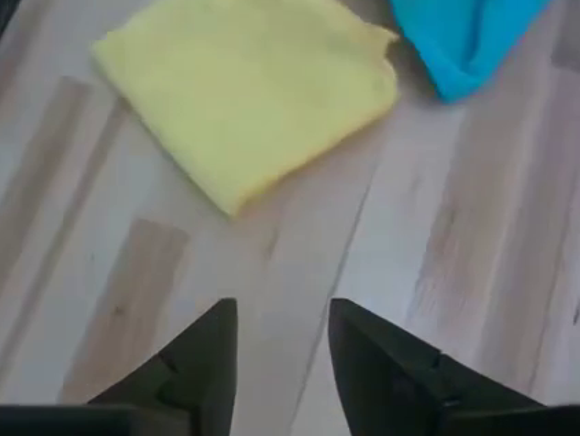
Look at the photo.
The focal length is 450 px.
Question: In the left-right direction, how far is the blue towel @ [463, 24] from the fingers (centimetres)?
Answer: right: 13.6cm

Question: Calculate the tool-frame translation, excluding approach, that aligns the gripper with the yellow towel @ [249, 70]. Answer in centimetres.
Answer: left: 0.6cm, then up: 5.5cm

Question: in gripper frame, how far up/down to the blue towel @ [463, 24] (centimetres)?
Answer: up: 8.5cm

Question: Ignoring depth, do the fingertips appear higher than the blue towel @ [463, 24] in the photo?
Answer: no

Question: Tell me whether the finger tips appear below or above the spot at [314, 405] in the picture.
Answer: above

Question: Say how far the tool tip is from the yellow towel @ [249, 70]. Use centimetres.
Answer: 20.8cm

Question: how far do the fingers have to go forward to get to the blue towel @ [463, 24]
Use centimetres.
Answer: 22.7cm

